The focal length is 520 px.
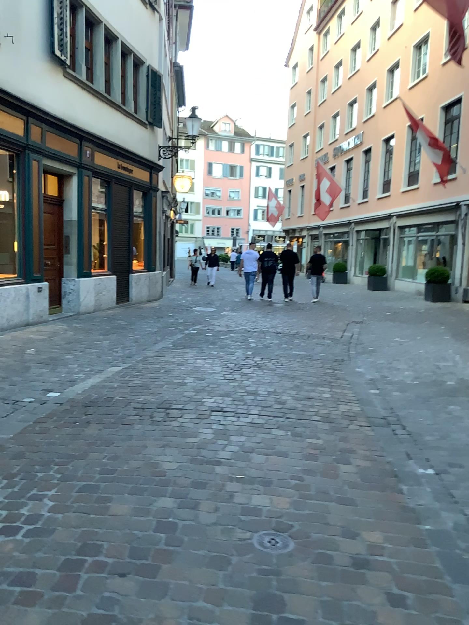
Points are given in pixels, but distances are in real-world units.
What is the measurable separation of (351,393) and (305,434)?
1320 mm

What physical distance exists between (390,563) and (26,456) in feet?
7.17

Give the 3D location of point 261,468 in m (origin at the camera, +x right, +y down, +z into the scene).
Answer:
(0.16, 0.97, 3.08)

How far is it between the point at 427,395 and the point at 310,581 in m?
3.28

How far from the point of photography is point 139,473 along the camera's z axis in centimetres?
294

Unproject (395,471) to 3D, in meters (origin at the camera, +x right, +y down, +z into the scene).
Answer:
(0.99, 1.01, 3.18)

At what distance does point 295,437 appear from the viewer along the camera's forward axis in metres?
3.65

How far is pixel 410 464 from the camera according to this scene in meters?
3.30

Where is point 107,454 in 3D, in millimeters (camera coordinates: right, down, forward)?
(-784, 923, 3225)

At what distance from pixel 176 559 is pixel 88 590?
0.37 m

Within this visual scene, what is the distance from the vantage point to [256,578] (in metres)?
2.02

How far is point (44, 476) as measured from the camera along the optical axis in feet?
9.54

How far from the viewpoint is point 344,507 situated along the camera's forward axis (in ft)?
8.79

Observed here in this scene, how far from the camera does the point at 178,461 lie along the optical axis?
3.13 meters

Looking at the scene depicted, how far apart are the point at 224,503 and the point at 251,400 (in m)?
1.89

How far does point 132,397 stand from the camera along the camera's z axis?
4.46 meters

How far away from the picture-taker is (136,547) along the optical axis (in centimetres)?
221
